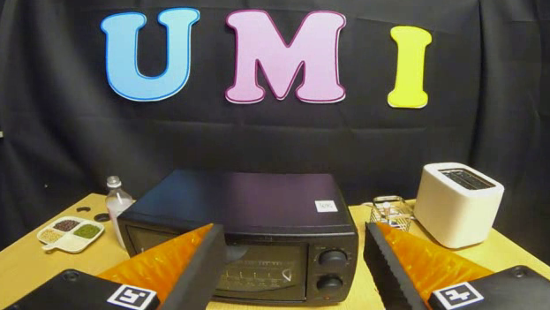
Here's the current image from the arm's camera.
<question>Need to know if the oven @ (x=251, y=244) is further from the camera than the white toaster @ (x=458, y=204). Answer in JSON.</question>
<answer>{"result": false}</answer>
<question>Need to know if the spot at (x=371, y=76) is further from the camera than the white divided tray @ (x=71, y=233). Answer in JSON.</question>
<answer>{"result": true}</answer>
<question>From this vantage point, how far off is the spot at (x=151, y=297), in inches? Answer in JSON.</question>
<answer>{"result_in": 3.0}</answer>
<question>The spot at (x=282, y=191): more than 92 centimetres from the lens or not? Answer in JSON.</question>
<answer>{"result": false}</answer>
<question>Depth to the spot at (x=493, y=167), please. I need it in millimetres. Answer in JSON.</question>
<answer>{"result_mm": 901}</answer>
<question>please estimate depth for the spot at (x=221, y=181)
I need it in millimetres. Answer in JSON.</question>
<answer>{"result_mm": 514}</answer>
